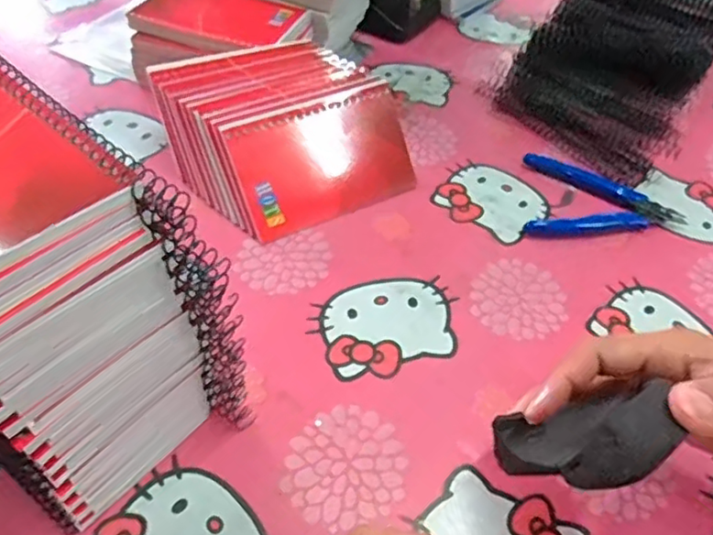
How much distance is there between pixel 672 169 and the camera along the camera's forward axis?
494mm

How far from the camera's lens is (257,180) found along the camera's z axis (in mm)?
421

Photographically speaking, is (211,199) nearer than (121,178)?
No

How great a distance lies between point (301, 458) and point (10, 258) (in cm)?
18.1

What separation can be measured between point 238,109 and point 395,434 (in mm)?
245

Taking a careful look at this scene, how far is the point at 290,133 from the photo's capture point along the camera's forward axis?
16.88 inches

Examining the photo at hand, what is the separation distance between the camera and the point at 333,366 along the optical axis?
361 millimetres

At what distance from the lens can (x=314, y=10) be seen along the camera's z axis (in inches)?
20.99

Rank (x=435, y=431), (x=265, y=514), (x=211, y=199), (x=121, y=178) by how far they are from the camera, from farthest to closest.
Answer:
(x=211, y=199), (x=435, y=431), (x=265, y=514), (x=121, y=178)

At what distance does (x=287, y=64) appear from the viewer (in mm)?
461

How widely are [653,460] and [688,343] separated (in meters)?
0.084

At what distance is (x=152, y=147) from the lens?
0.489 metres

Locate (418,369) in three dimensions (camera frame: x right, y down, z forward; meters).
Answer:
(0.037, 0.061, 0.364)

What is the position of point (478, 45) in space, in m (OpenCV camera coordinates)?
(0.125, -0.228, 0.628)

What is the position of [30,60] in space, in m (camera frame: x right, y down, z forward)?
(-0.298, -0.189, 0.559)

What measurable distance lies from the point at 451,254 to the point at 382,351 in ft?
0.322

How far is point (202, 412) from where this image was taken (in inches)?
12.85

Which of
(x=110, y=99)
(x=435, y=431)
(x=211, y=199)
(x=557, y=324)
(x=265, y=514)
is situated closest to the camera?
(x=265, y=514)

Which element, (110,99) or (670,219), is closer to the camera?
(670,219)

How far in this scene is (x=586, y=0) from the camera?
2.023 ft

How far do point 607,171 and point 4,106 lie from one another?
41.8 centimetres

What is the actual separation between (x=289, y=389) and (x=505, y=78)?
370 millimetres

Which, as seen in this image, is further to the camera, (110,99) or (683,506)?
(110,99)
